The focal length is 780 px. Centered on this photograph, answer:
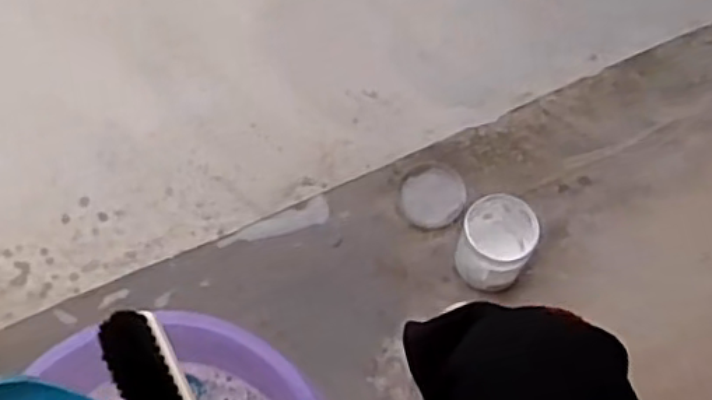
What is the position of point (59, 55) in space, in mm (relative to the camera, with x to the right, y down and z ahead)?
(-573, -279, 1517)

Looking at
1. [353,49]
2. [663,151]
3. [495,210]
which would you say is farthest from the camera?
[353,49]

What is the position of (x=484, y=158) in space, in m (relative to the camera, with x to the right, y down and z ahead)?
(0.168, -0.054, 1.028)

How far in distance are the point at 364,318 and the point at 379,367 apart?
62 millimetres

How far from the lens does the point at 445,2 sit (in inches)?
60.49

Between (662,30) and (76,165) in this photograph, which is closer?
(76,165)

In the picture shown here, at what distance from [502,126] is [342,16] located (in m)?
0.608

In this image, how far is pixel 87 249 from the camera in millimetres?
1337

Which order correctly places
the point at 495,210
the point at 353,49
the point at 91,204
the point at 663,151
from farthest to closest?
1. the point at 353,49
2. the point at 91,204
3. the point at 663,151
4. the point at 495,210

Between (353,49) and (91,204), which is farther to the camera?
(353,49)

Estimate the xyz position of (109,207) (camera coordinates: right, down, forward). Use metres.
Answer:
(-0.431, 0.014, 1.375)

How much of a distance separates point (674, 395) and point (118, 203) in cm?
94.5

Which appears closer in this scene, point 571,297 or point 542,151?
point 571,297

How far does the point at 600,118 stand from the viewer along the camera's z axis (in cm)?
106.4

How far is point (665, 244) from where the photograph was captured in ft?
3.219

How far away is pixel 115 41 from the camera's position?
152.0 centimetres

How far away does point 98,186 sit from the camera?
4.566 feet

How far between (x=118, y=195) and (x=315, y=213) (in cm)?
54.6

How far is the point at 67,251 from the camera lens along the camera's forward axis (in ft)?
4.386

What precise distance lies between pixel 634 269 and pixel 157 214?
31.40 inches

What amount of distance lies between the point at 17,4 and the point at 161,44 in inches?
13.21

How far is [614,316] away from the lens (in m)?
0.936

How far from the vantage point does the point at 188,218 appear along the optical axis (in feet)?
4.466
